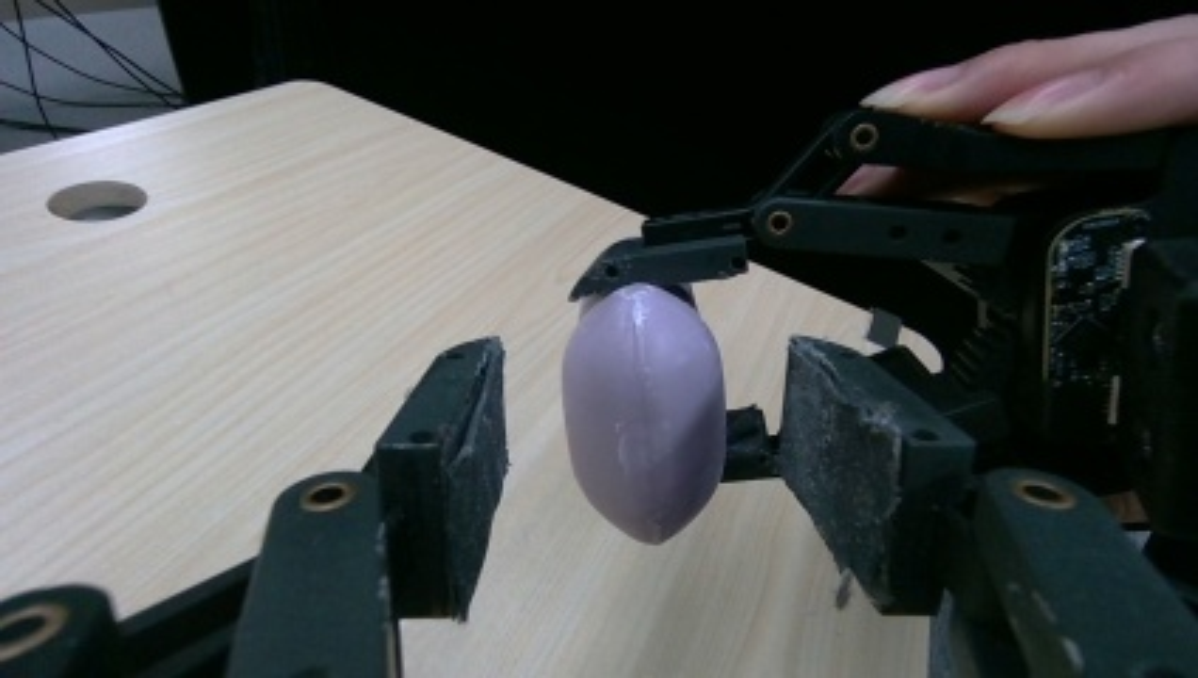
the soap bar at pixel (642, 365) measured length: 5 centimetres
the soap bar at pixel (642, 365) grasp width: 3 centimetres
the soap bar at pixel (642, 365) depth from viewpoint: 11 centimetres
